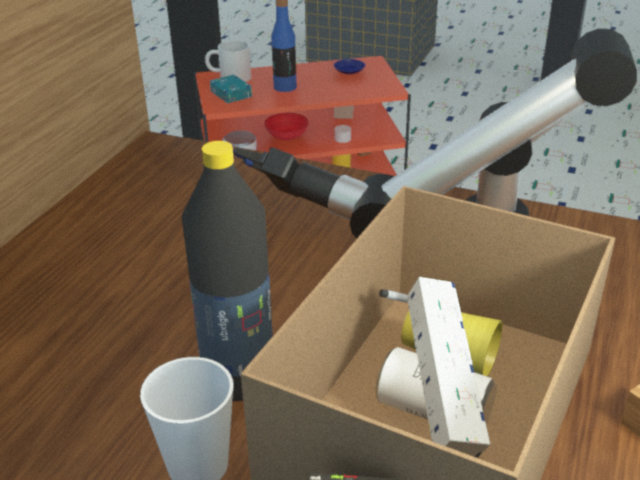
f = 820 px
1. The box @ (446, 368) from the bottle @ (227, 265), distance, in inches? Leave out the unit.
10.0
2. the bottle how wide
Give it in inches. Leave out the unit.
3.3
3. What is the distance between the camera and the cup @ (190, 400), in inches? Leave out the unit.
34.5
